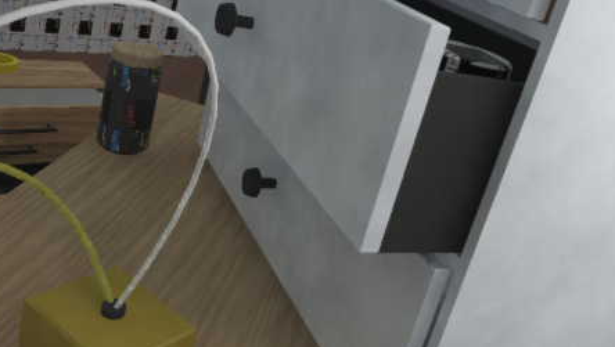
Prompt: From where the camera sits, does the spot at (x=121, y=137) lie nearer than the spot at (x=503, y=29)?
A: No
B: Yes
Response: A

Prompt: How far away does the jar seen at (x=129, y=97) sit from the point where this was shot?
A: 50.0 cm
B: 75.0 cm
C: 33.3 cm
D: 22.2 cm
Response: B

Prompt: What depth would a depth sensor at the camera report for the spot at (x=495, y=100)?
A: 72.7 cm
B: 19.3 cm
C: 37.5 cm
D: 140.9 cm
Response: C

Prompt: If I drew a straight line from the spot at (x=503, y=29) to the spot at (x=495, y=100), how long would it be?
A: 16.8 cm
B: 28.7 cm
Response: B

Prompt: What's the distance from my viewpoint to the spot at (x=473, y=275)?
A: 41.1 cm
B: 15.5 cm
C: 67.1 cm
D: 25.2 cm
Response: A

